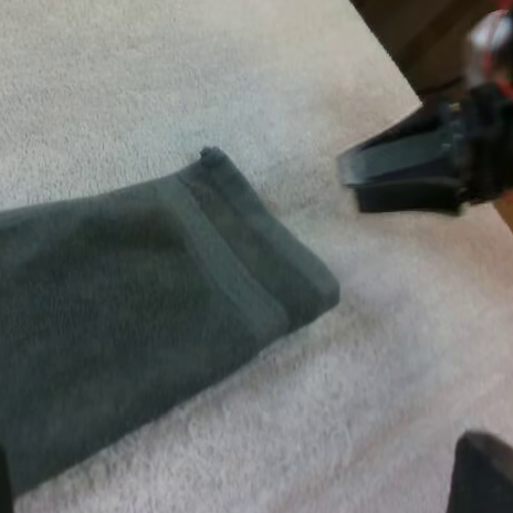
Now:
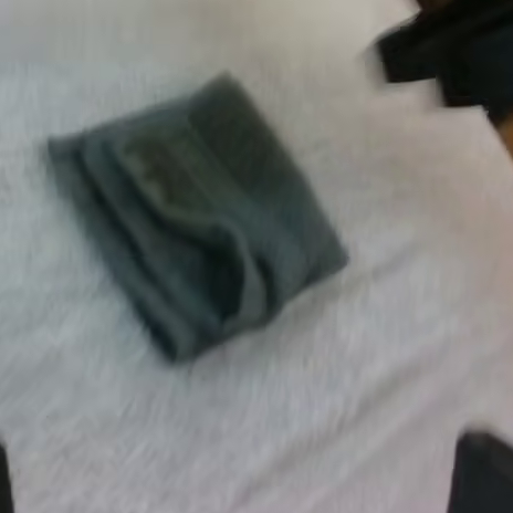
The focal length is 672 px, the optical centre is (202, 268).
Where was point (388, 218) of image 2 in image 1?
[382, 258]
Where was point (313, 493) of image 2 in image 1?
out of view
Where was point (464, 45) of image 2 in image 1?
moved
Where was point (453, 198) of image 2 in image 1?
[446, 237]
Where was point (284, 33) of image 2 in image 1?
[276, 89]
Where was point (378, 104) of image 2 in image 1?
hidden
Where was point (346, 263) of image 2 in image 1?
[342, 304]
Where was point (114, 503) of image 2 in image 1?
out of view
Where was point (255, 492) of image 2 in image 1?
out of view
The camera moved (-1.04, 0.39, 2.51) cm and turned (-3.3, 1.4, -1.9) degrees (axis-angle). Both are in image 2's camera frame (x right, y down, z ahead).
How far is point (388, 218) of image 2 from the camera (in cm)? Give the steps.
Match in image 1: (382, 258)
Lens distortion: small
With the camera's turn undone = (382, 258) rotated by (3.3, -1.4, 1.9) degrees = (366, 225)
Shift in x = 366 - 388 = -22 px
Pixels from centre = 366 - 202 = 164 px
Depth = (focal length × move right - pixels from centre × move ahead) / shift = (672 × (-1.04) - 164 × 2.51) / (-22) = (-698.88 - 411.64) / (-22) = -1110.52 / (-22) = 50.5 cm
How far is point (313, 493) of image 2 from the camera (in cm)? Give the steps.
Match in image 1: out of view, so can't triangulate
Depth by eye ≈ 37.1 cm
